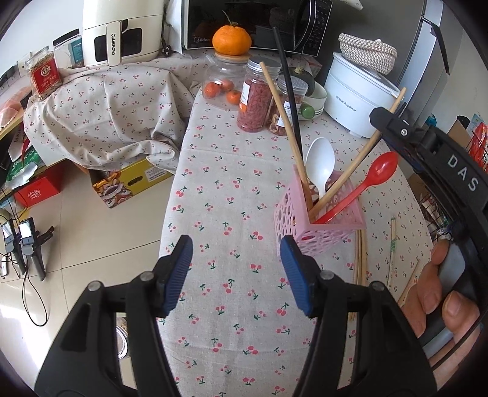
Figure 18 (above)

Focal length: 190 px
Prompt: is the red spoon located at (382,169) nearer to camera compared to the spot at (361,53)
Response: Yes.

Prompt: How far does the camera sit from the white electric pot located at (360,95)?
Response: 33.6 centimeters.

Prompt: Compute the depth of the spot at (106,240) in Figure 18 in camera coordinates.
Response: 50.2 centimeters.

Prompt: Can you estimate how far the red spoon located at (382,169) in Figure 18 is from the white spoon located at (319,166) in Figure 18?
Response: 7.3 centimeters.

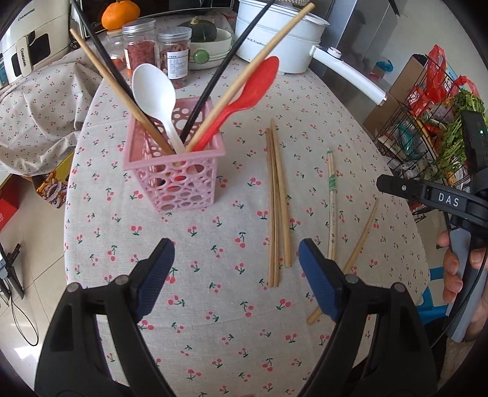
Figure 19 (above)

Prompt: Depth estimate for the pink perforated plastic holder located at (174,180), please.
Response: 15.5 centimeters.

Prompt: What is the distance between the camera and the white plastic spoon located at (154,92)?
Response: 13.8 centimeters.

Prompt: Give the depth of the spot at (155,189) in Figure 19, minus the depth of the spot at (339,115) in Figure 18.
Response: -26.0 centimeters.

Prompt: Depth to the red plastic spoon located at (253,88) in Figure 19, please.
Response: 11.7 centimeters.

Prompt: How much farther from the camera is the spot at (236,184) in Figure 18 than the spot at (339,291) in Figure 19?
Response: 23.1 centimeters.

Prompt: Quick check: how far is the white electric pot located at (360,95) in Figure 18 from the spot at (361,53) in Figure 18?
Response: 12.0 centimeters.

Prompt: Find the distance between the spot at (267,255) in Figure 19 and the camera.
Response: 20.3 centimeters.

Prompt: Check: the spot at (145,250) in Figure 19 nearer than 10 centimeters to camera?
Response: No.

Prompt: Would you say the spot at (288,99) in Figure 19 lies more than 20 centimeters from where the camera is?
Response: Yes.

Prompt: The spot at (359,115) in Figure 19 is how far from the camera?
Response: 96.8 centimeters.

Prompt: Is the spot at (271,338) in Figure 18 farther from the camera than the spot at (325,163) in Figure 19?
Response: No.

